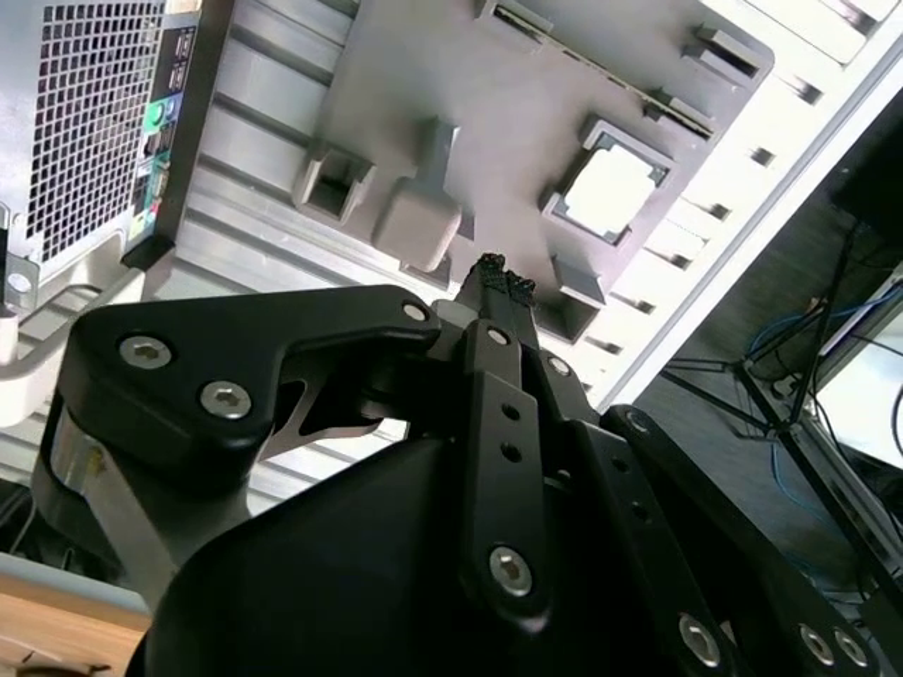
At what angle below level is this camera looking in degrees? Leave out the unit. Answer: 58
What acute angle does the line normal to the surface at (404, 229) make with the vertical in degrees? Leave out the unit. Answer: 1
